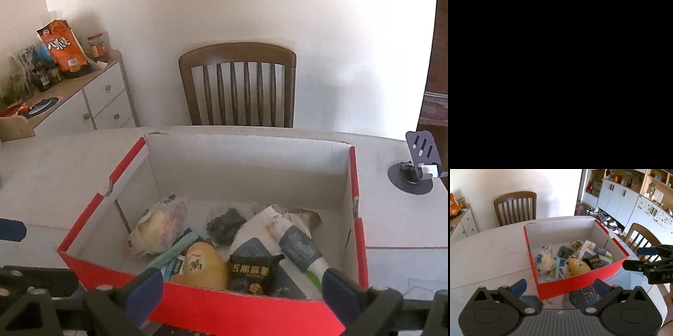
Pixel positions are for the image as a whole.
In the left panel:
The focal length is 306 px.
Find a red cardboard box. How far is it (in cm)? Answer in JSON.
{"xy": [251, 311], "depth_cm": 23.0}
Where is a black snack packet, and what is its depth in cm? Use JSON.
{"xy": [253, 274], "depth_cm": 27.3}
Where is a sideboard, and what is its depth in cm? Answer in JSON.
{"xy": [95, 102], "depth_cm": 101.4}
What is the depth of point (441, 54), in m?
2.186
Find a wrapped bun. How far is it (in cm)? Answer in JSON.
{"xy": [160, 229], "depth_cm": 35.2}
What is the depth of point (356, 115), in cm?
121.4
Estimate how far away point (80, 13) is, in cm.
99.9
